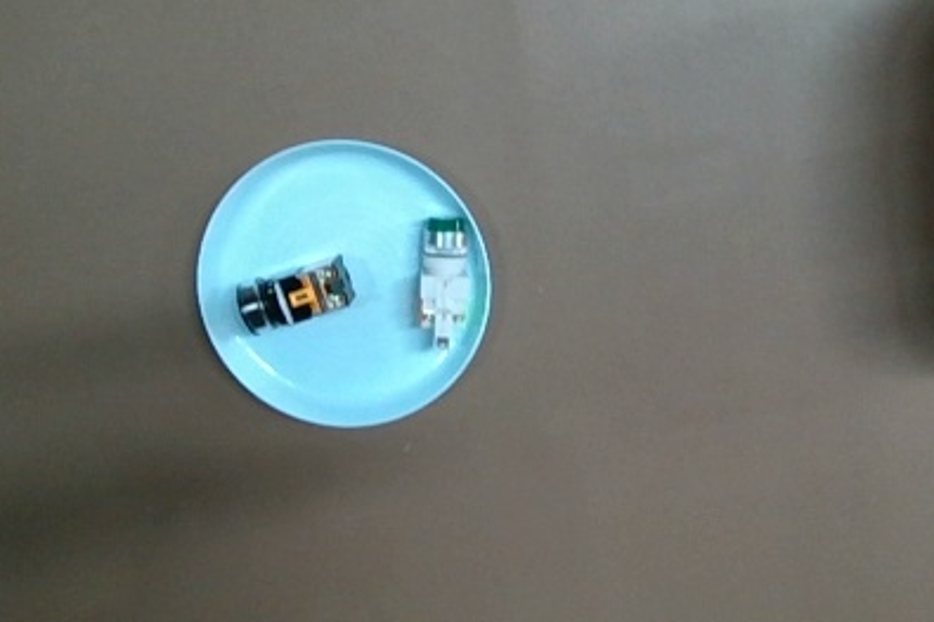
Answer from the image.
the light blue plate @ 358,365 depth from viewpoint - 61 centimeters
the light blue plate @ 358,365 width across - 19 centimeters
